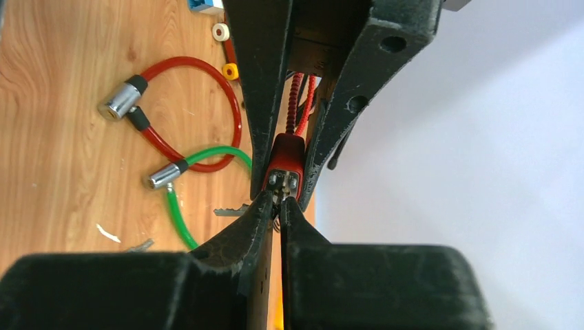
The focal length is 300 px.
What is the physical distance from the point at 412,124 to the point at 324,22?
743 mm

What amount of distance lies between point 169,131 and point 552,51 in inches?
32.94

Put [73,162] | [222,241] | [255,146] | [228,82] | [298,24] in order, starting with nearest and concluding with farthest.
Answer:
[222,241]
[298,24]
[255,146]
[73,162]
[228,82]

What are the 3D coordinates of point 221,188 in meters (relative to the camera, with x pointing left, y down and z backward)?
(0.111, 0.040, -0.484)

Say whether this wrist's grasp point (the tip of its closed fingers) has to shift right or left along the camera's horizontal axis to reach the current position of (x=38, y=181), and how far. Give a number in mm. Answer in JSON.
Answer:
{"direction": "left", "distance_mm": 219}

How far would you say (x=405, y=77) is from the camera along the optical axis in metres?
0.801

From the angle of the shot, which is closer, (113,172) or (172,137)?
(113,172)

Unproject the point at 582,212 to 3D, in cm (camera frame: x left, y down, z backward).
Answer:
(-60.8, 10.1, -60.8)

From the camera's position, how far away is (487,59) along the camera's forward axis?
2.370 feet

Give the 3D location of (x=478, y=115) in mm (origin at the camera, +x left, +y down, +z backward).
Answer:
(-462, -118, -715)

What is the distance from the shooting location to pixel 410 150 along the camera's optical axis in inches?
30.38

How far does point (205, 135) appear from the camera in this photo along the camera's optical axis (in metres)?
0.458

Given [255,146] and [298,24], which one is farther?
[255,146]

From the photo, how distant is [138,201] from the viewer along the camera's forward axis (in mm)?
349

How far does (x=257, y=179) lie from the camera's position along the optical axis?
0.152 m

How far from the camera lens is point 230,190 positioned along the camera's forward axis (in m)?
0.504

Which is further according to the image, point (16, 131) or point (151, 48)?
point (151, 48)

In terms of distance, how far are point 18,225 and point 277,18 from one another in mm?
294

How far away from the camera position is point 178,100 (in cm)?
41.1

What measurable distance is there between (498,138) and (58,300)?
842 millimetres

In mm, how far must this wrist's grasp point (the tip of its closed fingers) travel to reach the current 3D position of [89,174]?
250

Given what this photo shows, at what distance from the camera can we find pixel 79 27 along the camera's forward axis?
299 mm

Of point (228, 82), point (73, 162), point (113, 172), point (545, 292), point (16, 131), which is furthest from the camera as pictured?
point (545, 292)

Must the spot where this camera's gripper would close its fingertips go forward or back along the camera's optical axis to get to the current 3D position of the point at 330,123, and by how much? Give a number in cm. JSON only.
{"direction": "back", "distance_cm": 2.3}

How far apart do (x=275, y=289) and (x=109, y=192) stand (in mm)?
332

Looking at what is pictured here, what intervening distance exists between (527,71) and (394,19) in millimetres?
820

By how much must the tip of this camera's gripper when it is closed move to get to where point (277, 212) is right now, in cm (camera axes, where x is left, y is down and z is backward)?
(-0.1, 0.3, 2.4)
